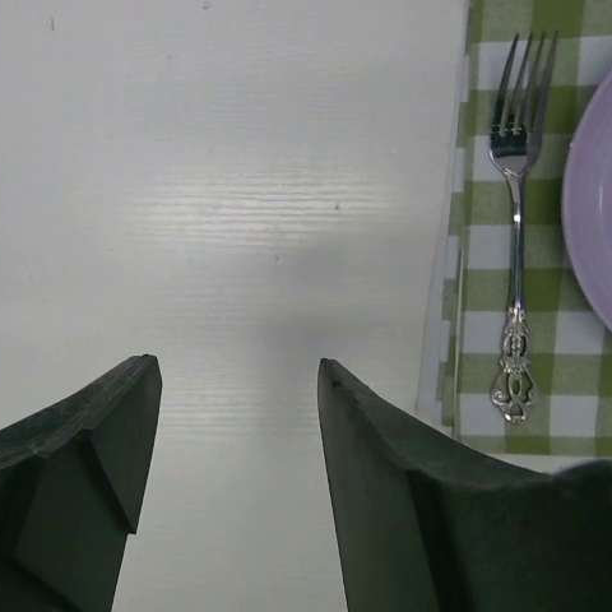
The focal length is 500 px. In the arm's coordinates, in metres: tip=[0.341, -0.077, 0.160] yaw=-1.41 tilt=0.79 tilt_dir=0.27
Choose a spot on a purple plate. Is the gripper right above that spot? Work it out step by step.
Purple plate: pixel (610, 166)
Spot straight below the gripper: (274, 312)
Gap right in the picture ≈ 0.175 m
Gap up in the picture ≈ 0.081 m
Picture right, in the arm's axes = (cos(yaw), sin(yaw)) = (cos(-1.41), sin(-1.41)) = (0.160, -0.987)
Picture up, in the arm's axes = (-sin(yaw), cos(yaw)) = (0.987, 0.160)
Move = gap right * picture right + gap up * picture up = 0.175 * (0.160, -0.987) + 0.081 * (0.987, 0.160) = (0.108, -0.160) m
New position = tip + move = (0.341, -0.077) + (0.108, -0.160) = (0.449, -0.237) m
Distance to move = sqrt(0.108^2 + (-0.160)^2) = 0.193 m
Lined up (within 0.02 m)? 0.193 >= 0.02, so no
